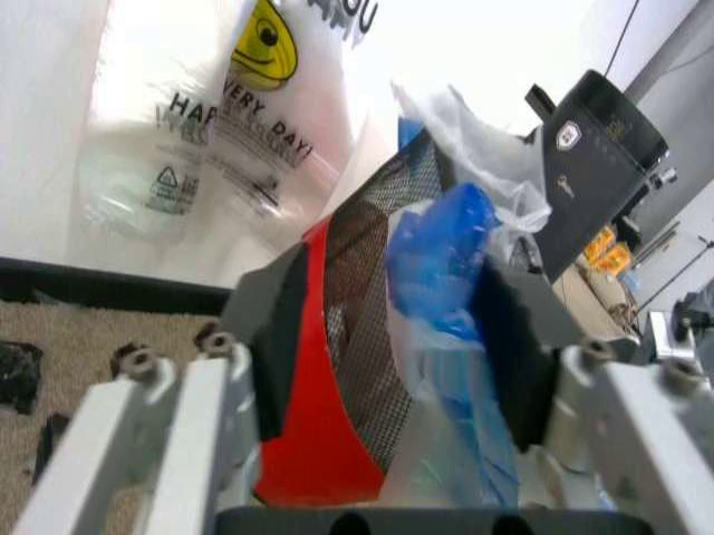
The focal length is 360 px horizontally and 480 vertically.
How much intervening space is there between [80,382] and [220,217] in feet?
0.749

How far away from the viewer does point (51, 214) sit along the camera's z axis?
1.354 ft

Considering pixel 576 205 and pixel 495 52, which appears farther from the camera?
pixel 576 205

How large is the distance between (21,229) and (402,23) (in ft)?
1.615

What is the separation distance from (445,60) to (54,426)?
0.618 meters

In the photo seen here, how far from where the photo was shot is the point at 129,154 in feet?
1.132

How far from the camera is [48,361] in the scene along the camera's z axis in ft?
1.424

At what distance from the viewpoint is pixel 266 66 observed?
0.395 meters

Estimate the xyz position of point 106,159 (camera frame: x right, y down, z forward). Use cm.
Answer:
(-23.5, -7.6, 34.1)

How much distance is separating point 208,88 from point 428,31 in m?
0.317

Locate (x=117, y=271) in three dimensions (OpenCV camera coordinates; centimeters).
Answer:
(-32.5, 0.4, 49.5)

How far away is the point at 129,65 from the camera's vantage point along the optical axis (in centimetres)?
31.9

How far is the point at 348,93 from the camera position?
1.407ft

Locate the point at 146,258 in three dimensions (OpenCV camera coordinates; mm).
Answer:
(-289, -10, 503)

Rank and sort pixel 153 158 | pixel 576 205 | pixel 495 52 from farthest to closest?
pixel 576 205 → pixel 495 52 → pixel 153 158

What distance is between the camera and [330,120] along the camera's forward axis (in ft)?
1.441

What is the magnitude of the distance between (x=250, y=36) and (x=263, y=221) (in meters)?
0.178

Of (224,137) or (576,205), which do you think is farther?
(576,205)

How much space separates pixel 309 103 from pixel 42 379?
0.397 m

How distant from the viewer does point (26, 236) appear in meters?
0.414

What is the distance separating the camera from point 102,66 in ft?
1.053

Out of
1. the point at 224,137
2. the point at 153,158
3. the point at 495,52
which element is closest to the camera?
the point at 153,158

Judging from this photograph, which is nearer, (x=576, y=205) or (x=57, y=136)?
(x=57, y=136)
